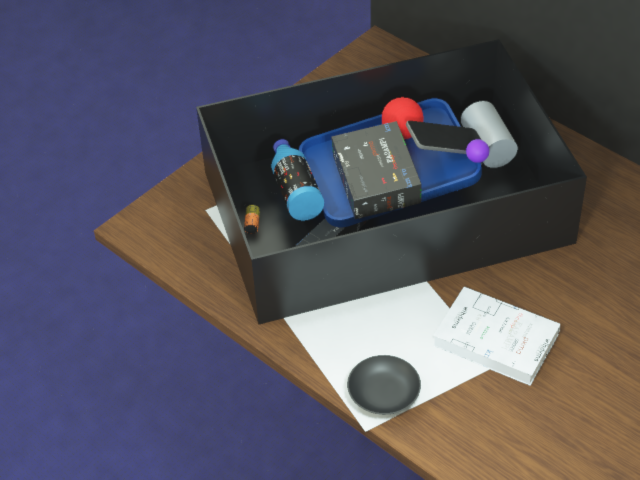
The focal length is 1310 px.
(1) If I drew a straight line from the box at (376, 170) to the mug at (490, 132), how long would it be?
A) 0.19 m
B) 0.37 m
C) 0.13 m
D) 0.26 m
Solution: D)
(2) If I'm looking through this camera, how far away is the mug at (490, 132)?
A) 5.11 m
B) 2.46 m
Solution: B)
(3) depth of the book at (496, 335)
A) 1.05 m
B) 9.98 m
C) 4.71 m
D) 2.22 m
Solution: D)
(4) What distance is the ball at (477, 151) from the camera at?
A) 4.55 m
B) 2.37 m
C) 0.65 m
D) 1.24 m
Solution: B)
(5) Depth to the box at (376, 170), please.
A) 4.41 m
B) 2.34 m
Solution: B)
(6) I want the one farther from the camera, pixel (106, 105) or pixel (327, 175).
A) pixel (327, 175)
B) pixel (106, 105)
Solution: B)
